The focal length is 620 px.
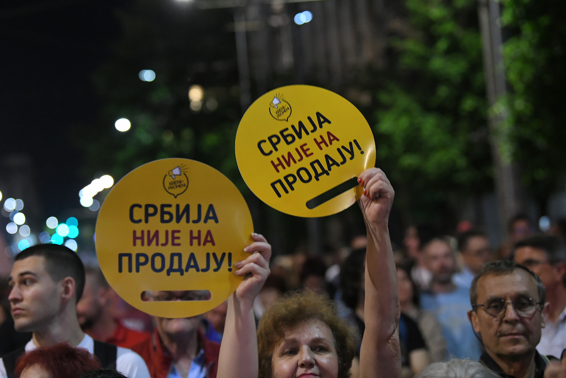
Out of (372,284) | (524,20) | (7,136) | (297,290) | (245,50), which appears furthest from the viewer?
(245,50)

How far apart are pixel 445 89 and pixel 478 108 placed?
1041 millimetres

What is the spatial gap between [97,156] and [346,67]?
1180 cm

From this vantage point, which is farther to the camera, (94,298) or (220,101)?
(220,101)

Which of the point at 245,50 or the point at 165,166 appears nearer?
the point at 165,166

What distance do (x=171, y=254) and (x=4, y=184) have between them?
57.4 metres

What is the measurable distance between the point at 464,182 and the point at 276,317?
14.2 metres

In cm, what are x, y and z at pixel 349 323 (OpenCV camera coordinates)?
(30, 60, 274)

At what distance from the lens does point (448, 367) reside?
7.11ft

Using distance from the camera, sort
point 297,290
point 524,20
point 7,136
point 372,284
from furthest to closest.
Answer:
point 524,20, point 7,136, point 297,290, point 372,284

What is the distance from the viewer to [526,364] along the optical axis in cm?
263

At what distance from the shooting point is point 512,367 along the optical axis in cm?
263

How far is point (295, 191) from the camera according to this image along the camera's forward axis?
8.24ft

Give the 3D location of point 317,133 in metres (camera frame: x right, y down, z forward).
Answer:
(0.14, -0.23, 2.55)

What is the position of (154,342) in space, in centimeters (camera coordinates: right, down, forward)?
(-72, 86, 345)

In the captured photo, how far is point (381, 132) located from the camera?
687 inches

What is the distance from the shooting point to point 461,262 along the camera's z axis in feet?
22.7

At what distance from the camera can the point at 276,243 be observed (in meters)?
20.9

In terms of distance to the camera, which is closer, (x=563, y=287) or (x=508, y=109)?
(x=563, y=287)

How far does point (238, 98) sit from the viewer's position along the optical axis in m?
20.9

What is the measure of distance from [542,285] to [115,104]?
819 inches

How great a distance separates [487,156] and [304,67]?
539 cm

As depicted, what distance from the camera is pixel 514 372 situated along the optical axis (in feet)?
8.64
